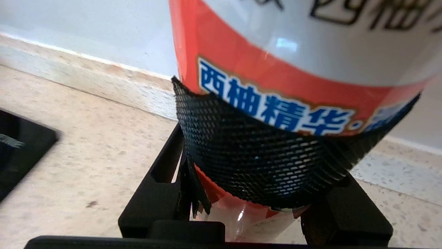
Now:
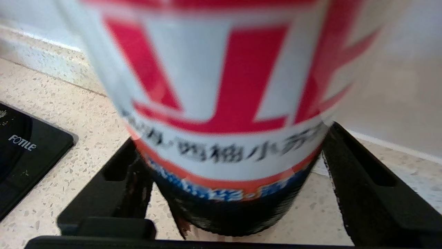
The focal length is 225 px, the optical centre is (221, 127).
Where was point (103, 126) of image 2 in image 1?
[86, 121]
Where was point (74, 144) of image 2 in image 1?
[57, 139]
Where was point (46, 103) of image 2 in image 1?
[29, 101]
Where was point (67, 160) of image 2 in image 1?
[51, 155]
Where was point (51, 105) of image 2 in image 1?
[33, 104]
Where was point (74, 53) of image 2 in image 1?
[53, 51]
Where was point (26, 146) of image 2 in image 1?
[10, 144]
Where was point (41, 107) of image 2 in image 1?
[23, 105]
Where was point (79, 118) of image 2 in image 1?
[62, 114]
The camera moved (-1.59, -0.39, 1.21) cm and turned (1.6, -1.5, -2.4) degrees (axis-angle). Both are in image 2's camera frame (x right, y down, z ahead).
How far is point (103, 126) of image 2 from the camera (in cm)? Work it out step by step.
In image 1: (86, 121)
Lens distortion: small
With the camera's turn undone = (86, 121) rotated by (-1.6, 1.5, 2.4) degrees = (94, 122)
Shift in x = 94 - 103 = -9 px, too small to triangulate
Depth by eye: about 21.2 cm
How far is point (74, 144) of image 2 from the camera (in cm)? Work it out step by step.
In image 1: (57, 139)
Lens distortion: small
With the camera's turn undone = (57, 139) rotated by (-1.6, 1.5, 2.4) degrees = (65, 138)
Shift in x = 65 - 74 = -9 px, too small to triangulate
Depth by eye: about 20.0 cm
